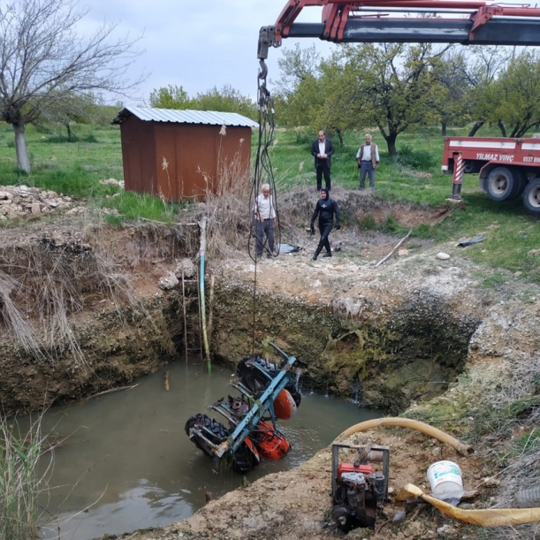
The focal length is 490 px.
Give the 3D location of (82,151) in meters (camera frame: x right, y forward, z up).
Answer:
(-8.20, 21.30, 5.18)

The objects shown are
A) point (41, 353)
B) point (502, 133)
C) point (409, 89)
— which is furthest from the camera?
point (502, 133)

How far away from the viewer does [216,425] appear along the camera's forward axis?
664 cm

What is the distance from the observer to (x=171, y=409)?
8.44 metres

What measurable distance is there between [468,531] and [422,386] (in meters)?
4.57

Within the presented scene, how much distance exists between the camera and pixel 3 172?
1223cm

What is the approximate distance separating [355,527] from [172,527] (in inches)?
69.6

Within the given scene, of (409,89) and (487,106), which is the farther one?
(487,106)

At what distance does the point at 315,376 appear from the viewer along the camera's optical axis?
914 centimetres

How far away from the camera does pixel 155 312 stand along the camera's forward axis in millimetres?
9606

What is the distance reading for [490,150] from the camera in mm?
10679

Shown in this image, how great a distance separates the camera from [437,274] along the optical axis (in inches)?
359

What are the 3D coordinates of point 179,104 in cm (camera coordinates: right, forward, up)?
(-473, 2548, 867)

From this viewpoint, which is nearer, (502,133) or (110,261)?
(110,261)

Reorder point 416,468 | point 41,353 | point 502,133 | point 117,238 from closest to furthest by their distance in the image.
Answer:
point 416,468 < point 41,353 < point 117,238 < point 502,133

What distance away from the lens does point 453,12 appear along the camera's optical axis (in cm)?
519

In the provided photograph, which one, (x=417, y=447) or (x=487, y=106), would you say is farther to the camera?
(x=487, y=106)

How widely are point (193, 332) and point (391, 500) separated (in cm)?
648

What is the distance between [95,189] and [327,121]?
1002 cm

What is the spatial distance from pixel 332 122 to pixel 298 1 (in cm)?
1370

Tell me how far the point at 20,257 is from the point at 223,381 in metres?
4.29

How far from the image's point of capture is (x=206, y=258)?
34.2ft

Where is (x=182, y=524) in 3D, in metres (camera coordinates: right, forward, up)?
(-0.85, 4.73, -2.46)
